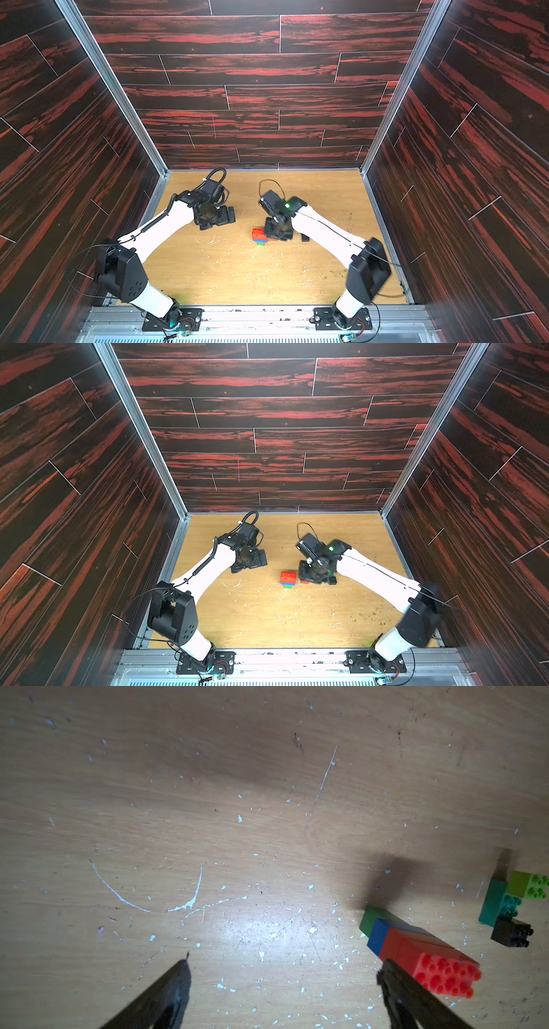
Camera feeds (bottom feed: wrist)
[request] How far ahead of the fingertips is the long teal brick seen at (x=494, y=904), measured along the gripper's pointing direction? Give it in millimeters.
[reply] 154 mm in the pointing direction.
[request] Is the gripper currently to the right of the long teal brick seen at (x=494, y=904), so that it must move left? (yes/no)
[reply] No.
